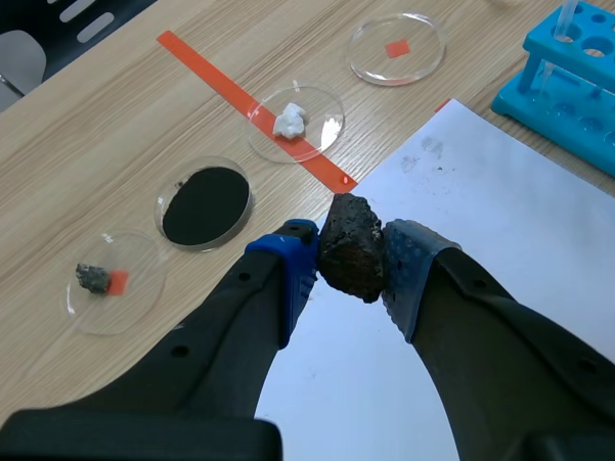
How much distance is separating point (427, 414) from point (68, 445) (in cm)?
24.1

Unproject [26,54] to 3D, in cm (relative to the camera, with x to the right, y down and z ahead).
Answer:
(-65.8, -41.2, 93.0)

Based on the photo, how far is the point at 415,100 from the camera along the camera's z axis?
1.183 feet

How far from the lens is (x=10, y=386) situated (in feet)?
1.023

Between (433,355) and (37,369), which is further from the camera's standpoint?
(37,369)

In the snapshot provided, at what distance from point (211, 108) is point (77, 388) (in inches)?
10.87

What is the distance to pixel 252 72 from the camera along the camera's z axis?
16.42 inches

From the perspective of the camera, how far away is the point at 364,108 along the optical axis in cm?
36.8

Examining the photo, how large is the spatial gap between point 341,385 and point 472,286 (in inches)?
7.60

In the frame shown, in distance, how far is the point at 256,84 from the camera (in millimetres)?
408

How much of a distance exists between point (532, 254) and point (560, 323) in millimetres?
50

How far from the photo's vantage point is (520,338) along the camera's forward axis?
0.079 metres

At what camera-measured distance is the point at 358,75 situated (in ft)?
1.267

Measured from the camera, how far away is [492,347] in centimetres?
8.7

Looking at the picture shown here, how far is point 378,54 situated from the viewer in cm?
39.4

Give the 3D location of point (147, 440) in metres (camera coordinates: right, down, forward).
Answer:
(-0.021, 0.028, 0.053)

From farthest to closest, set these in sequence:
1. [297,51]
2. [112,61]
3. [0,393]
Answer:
1. [112,61]
2. [297,51]
3. [0,393]

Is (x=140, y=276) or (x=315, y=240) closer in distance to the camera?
(x=315, y=240)

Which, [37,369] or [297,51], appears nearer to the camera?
[37,369]

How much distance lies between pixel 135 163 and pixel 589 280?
0.391 m

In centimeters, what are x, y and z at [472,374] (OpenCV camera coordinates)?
(3.9, 3.4, 9.4)

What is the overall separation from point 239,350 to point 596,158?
31.6 cm

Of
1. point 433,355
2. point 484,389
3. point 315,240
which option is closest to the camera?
point 484,389
